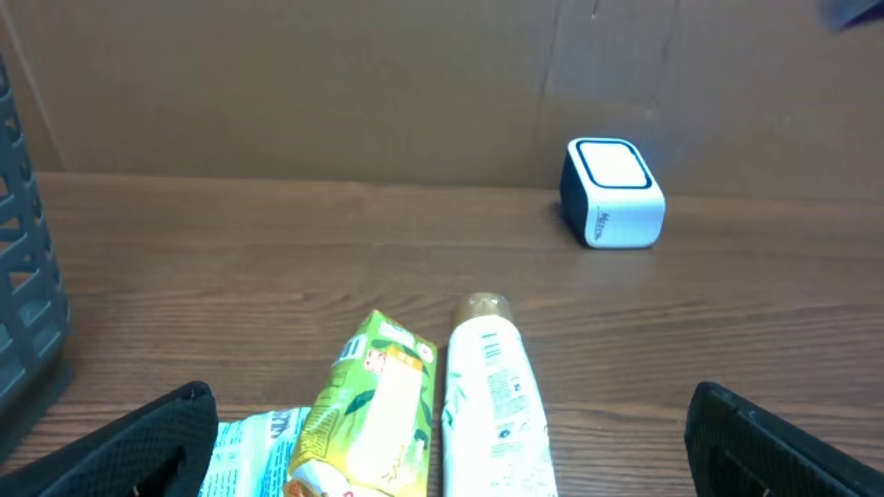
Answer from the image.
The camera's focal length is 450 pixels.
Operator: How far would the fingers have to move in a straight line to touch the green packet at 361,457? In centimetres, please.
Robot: 14.9 centimetres, roughly.
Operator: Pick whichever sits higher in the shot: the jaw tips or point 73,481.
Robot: The jaw tips are higher in the shot.
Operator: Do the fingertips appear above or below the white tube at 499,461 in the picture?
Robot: In the picture, the fingertips are above the white tube at 499,461.
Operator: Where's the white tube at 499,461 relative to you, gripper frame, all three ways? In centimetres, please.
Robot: 2.9 centimetres to the right, 12.4 centimetres down and 8.6 centimetres forward.
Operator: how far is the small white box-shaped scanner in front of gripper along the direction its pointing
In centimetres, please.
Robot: 38.3 centimetres forward.
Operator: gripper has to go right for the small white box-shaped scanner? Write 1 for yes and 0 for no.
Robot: 1
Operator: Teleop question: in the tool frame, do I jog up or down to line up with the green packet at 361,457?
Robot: You'd move down.
